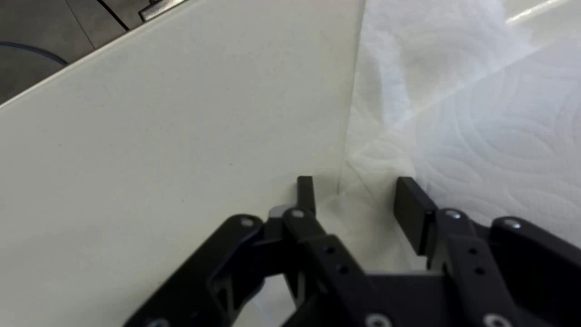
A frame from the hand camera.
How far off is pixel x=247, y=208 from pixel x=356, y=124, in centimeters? 7.3
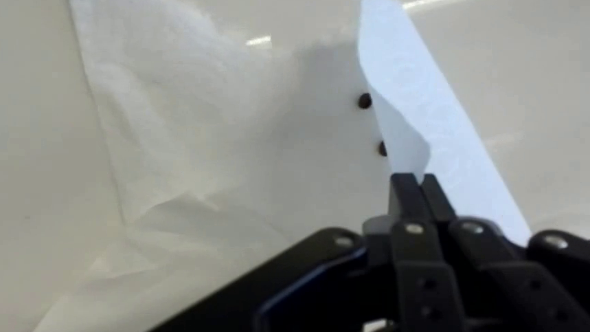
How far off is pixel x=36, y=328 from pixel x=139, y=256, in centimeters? 6.4
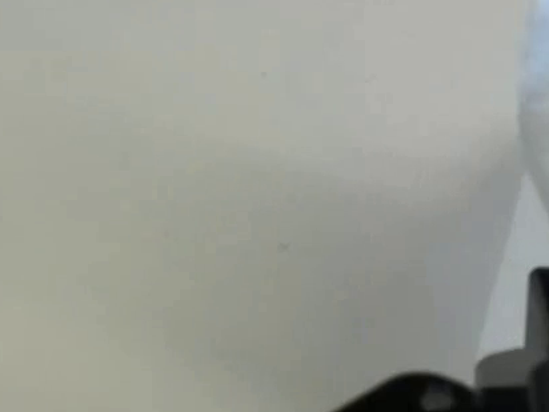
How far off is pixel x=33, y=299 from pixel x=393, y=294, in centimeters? 12.7
